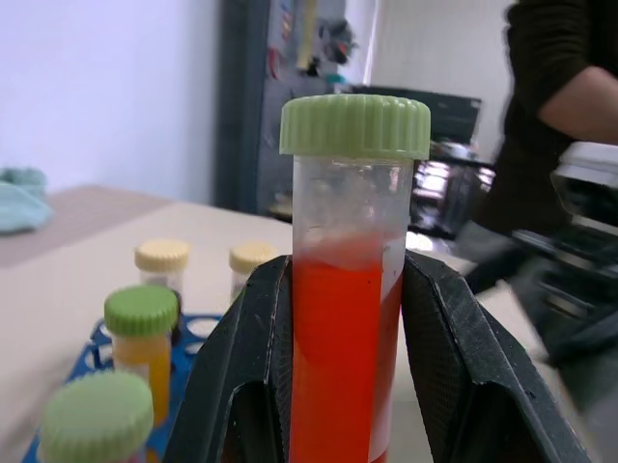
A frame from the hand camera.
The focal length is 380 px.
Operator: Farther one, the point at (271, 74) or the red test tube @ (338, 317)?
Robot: the point at (271, 74)
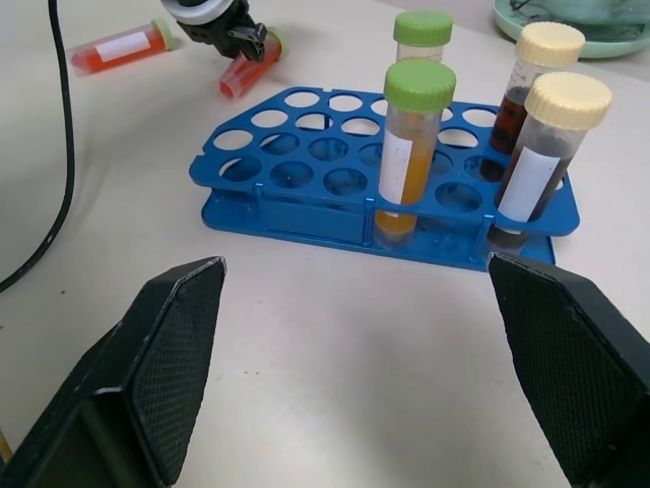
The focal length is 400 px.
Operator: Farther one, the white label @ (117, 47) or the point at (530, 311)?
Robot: the white label @ (117, 47)
